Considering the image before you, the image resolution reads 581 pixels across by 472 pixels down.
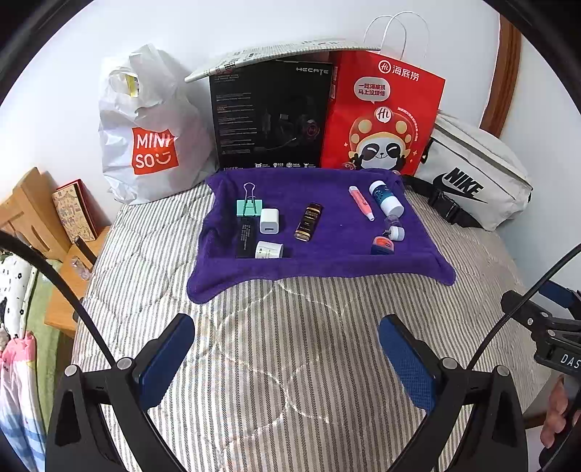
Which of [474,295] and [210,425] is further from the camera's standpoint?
[474,295]

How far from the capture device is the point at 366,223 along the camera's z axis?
358 mm

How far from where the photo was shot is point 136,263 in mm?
298

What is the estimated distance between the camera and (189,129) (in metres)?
0.301

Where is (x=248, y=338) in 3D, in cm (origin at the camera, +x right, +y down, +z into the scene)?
(-4.4, 10.1, 24.3)

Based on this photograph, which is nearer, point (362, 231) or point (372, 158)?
point (362, 231)

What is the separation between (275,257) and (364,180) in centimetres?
25.7

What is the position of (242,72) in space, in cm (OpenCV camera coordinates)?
(-7.3, -29.3, 27.2)

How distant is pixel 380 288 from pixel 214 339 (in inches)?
8.99

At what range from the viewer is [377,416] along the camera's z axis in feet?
0.604

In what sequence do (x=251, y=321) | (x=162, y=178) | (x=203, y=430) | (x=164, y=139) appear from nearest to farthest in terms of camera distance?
1. (x=203, y=430)
2. (x=251, y=321)
3. (x=164, y=139)
4. (x=162, y=178)

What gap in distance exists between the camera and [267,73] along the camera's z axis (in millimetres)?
279

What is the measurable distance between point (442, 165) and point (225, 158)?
471 millimetres

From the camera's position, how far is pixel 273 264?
268mm

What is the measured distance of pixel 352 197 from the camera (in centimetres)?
39.8

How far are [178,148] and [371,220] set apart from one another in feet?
1.129

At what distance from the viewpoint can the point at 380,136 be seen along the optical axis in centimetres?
36.6

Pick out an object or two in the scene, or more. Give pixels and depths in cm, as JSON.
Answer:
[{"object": "purple towel", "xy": [327, 261], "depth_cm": 26.9}, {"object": "white Miniso bag", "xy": [145, 138], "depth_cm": 27.3}, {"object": "flat black stick", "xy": [244, 238], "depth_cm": 31.2}, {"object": "green binder clip", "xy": [248, 205], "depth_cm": 35.1}, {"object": "black Hecate box", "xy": [271, 116], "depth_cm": 34.6}, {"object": "dark gold-lettered tube", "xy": [308, 222], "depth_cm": 33.9}]
